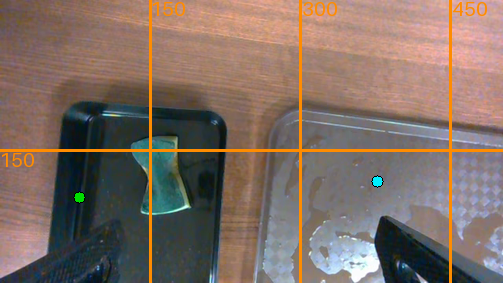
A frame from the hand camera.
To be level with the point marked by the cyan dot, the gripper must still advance twenty-three centimetres.
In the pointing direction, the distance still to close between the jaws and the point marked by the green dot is eighteen centimetres.
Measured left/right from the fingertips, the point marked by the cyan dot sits eighteen centimetres right.
